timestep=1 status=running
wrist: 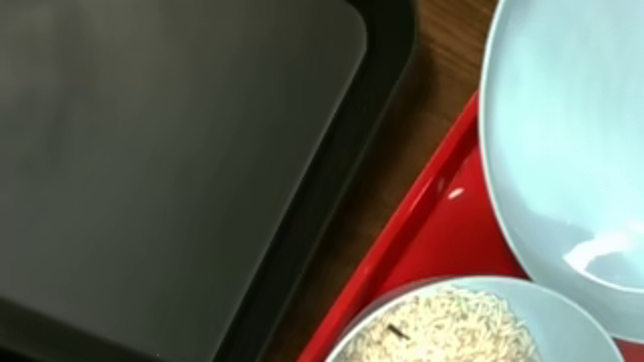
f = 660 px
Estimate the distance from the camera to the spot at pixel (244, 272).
Approximately 0.246 m.
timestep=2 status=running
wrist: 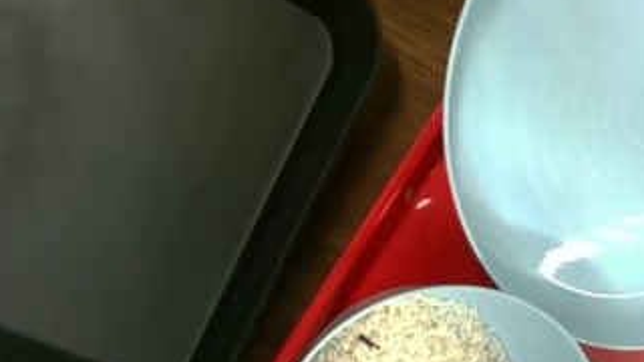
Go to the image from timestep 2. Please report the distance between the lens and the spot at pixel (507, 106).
0.241 m from the camera.
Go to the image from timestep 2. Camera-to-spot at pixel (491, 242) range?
I'd say 0.241 m.
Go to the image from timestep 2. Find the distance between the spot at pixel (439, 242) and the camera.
0.252 m from the camera.
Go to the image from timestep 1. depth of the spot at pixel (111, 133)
The camera is 0.239 m from the spot at pixel (111, 133).
